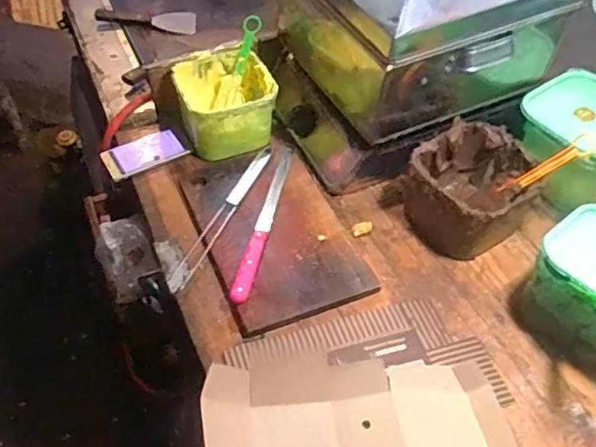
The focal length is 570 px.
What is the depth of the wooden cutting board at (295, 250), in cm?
81.4
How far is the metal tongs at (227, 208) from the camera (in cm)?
83.2
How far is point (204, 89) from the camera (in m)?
0.881
